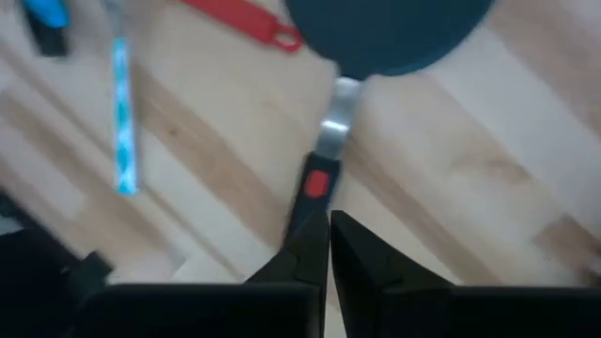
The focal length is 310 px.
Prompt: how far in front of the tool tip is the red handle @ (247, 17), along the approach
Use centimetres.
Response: Around 13.9 cm.

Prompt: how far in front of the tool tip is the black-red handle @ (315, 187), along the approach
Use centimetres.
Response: Around 9.5 cm.

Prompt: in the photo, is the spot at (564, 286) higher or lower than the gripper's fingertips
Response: Lower.

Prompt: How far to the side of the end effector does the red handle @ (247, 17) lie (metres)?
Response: Left 0.048 m.

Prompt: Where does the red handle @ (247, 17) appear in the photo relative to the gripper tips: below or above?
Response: Above.

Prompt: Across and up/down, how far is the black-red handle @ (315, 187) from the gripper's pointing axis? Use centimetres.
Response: Left 0.1 cm, down 2.9 cm.

